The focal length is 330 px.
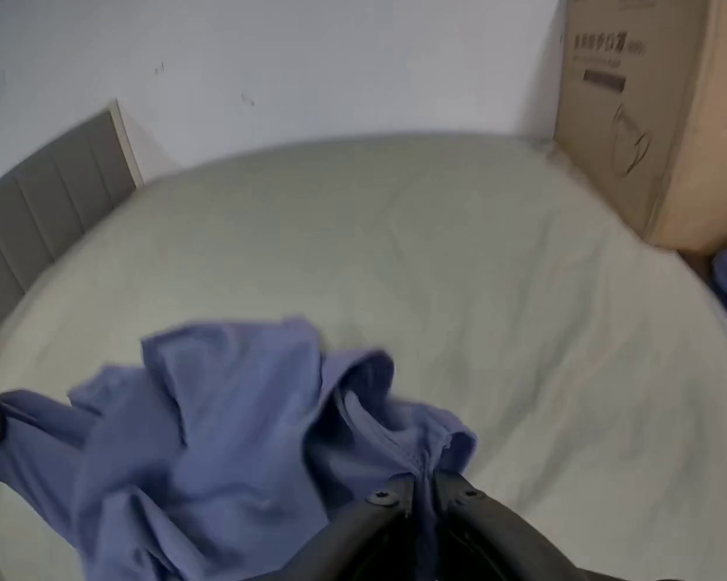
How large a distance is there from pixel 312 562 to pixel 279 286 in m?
0.36

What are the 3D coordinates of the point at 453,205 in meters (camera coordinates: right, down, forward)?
(0.136, -0.135, 0.495)

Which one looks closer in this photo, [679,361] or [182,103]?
[679,361]

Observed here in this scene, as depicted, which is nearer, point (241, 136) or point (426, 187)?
point (426, 187)

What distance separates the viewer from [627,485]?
0.15 m

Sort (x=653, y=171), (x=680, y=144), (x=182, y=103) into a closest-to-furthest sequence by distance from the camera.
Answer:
(x=680, y=144) < (x=653, y=171) < (x=182, y=103)

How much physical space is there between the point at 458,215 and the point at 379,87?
637 mm

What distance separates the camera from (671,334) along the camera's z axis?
238mm

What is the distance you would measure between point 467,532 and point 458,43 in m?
1.02

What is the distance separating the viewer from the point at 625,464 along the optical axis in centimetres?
16.4

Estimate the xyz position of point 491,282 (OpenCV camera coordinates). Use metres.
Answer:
(0.137, -0.010, 0.339)

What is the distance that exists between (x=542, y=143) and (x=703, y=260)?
580mm

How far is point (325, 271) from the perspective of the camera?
401mm

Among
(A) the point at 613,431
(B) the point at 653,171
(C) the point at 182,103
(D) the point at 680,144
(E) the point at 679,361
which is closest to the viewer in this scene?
(A) the point at 613,431

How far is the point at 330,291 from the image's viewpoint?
37.1cm

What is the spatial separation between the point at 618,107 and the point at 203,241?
0.78 m

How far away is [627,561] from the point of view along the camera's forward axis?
0.11 meters

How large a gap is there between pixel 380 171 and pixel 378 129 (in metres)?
0.38

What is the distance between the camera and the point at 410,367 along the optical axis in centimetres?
27.3

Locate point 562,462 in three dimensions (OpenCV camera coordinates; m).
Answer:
(0.136, 0.120, 0.182)

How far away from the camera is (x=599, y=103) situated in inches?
20.11

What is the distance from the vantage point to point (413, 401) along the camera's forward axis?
247 mm

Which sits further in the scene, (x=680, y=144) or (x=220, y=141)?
(x=220, y=141)
